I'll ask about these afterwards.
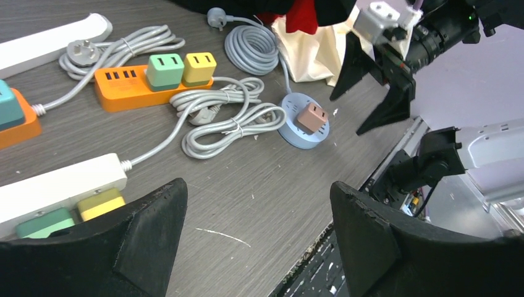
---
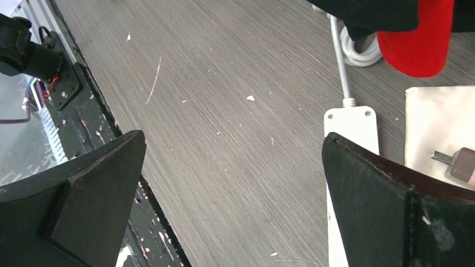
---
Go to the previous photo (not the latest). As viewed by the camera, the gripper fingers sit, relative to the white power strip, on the right.
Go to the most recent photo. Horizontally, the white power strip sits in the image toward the right.
